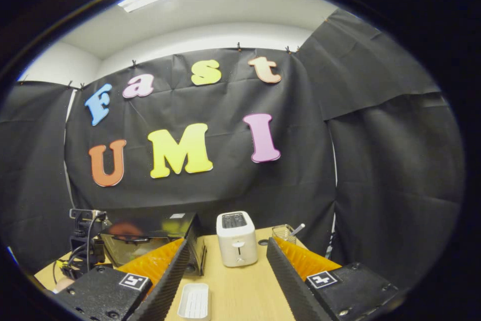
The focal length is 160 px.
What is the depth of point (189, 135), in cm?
86.6
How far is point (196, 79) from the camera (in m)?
0.864
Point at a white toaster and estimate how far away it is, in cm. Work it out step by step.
Pixel: (237, 238)
Edge pixels: (218, 242), (256, 236)
Size in pixels = sqrt((256 - 218)^2 + (242 - 236)^2) = 38 px
Real size: about 11.6 cm
Depth = focal length * real size / size in pixels = 160 * 11.6 / 38 = 48.8 cm
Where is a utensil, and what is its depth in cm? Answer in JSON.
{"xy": [299, 229], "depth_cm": 46.8}
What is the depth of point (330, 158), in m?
0.828
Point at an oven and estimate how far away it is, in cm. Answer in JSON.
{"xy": [154, 240], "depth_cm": 39.7}
